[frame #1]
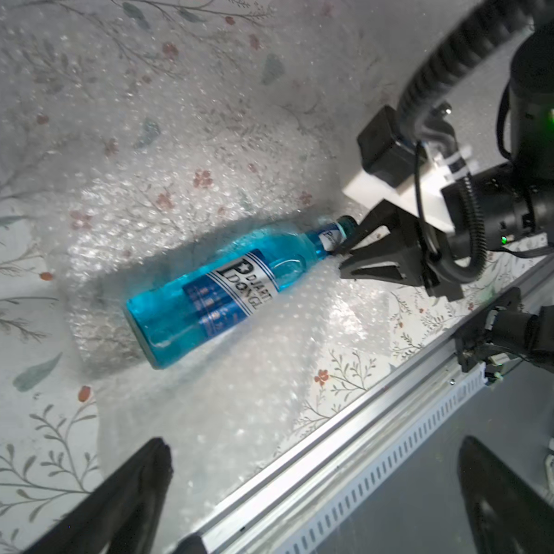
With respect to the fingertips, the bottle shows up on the left side of the frame.
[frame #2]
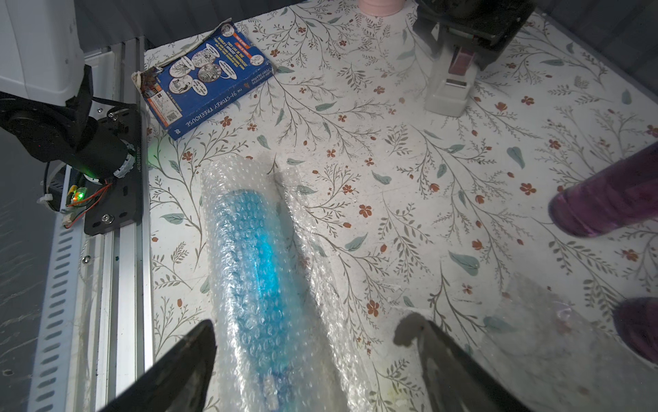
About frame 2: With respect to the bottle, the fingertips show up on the left side of the frame.
